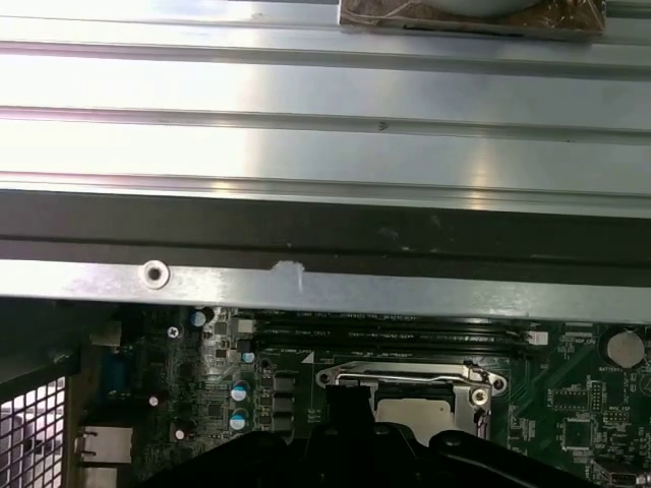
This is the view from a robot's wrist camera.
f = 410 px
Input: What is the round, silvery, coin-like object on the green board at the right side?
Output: It is a coin-cell battery on the motherboard.
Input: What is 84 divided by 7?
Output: It is 12.
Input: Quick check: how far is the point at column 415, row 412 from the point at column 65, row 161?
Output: I get 24.6 centimetres.
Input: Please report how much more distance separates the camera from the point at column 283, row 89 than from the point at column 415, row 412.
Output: It's 3.8 centimetres farther away.
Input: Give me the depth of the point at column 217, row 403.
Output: The depth is 21.5 centimetres.
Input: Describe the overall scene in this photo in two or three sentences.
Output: A green computer motherboard is seen from above, with a processor in its socket and black memory slots beside it. Ridged silvery metal fills the upper part of the view, with part of a brown item holding something pale at the top edge. Dark gripper parts show at the bottom, and a black mesh panel is in the lower left.
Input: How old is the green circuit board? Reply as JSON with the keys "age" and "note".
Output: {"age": null, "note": "The photo doesn't show how old the board is, so I can't tell."}
